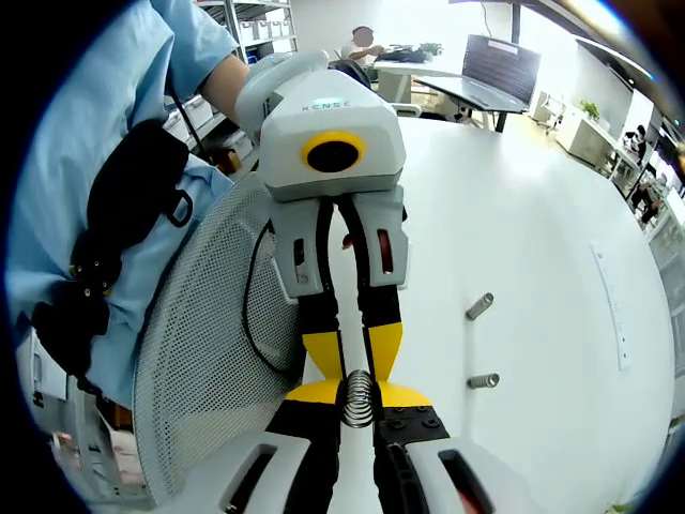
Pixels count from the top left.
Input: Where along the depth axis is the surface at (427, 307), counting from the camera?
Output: I'd say 28 cm.
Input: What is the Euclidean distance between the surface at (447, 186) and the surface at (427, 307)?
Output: Roughly 25 cm.
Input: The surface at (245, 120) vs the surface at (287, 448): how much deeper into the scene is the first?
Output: About 4 cm further away.
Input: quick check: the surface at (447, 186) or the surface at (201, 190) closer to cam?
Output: The surface at (201, 190) is in front.
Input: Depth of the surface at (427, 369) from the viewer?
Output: About 24 cm.
